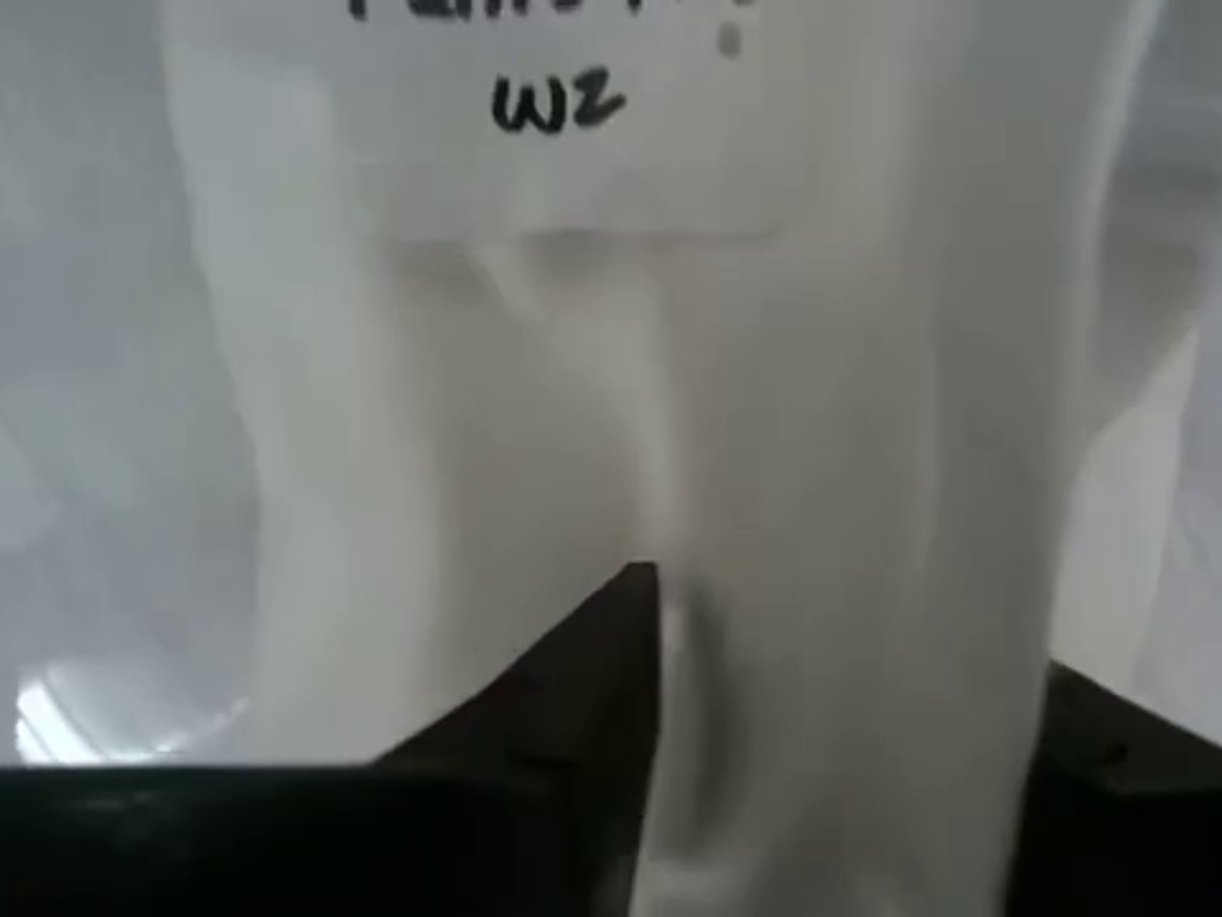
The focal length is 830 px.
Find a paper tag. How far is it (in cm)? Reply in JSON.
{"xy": [546, 115], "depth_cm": 12.8}
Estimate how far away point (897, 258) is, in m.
0.13
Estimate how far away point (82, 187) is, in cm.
13.5
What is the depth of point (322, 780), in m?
0.04
